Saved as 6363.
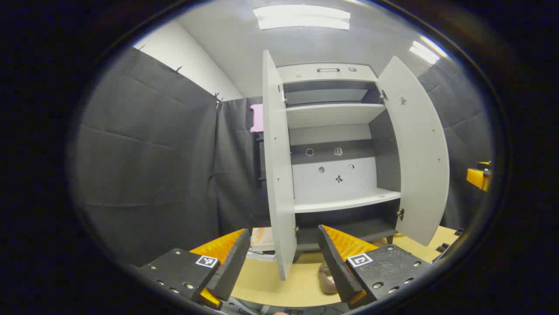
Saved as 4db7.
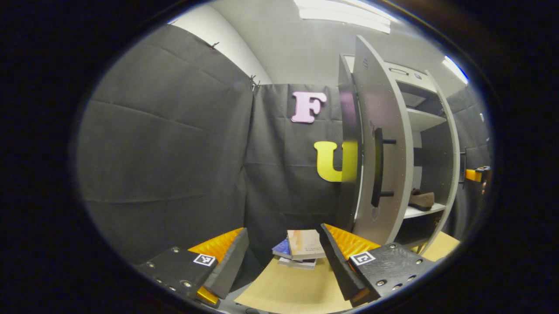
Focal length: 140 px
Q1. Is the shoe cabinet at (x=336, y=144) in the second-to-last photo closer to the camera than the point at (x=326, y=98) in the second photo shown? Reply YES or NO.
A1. YES.

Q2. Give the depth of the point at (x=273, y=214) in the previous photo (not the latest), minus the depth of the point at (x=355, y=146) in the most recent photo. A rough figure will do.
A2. -137 millimeters.

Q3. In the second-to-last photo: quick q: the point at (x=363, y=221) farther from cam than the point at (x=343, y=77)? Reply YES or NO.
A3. YES.

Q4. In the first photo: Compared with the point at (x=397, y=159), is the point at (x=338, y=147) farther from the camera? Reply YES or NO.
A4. YES.

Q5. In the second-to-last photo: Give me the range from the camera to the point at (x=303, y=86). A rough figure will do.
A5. 626 millimeters.

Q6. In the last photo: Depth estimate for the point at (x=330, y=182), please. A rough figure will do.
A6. 959 millimeters.

